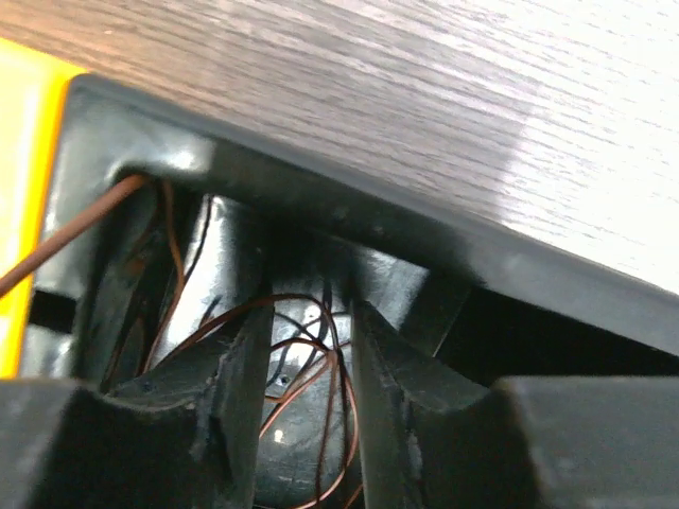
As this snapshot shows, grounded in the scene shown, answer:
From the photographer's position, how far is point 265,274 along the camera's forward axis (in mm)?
155

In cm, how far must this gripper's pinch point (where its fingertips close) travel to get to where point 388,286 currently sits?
3.0

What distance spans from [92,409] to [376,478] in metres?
0.074

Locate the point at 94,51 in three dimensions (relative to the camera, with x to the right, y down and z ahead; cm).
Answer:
(-6.9, -5.7, 12.5)

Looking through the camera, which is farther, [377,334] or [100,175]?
[377,334]

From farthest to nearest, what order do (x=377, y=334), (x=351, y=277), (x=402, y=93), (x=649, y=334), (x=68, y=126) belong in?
(x=351, y=277), (x=402, y=93), (x=377, y=334), (x=649, y=334), (x=68, y=126)

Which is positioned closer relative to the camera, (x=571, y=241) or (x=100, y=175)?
(x=100, y=175)

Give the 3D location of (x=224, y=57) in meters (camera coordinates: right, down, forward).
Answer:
(-0.033, -0.056, 0.129)

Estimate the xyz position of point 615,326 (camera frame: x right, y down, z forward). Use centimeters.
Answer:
(4.7, 1.2, 7.9)

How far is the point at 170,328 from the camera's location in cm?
15.9

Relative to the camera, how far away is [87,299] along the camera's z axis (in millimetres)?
68

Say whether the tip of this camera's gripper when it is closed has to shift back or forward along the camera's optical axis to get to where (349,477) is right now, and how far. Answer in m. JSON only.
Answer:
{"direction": "forward", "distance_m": 0.042}

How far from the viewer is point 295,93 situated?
0.442ft

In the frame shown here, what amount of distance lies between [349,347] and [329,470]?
6.0cm

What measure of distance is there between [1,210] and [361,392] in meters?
0.094

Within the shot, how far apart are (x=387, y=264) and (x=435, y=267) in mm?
85

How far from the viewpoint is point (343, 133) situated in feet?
0.461

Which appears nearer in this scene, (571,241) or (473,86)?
(473,86)

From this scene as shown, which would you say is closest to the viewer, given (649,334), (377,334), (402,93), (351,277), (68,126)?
(68,126)

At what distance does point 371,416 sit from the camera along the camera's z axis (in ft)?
0.343

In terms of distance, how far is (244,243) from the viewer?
0.150 m

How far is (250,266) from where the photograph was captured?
0.153m

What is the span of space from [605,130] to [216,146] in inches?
5.34

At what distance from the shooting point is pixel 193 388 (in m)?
0.073

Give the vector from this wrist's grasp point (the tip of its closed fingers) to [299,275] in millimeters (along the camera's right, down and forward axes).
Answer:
(-4, -10, 7)

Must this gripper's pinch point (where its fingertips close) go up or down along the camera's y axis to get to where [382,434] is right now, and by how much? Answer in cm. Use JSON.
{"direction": "down", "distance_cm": 1.7}

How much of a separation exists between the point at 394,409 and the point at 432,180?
0.091 meters
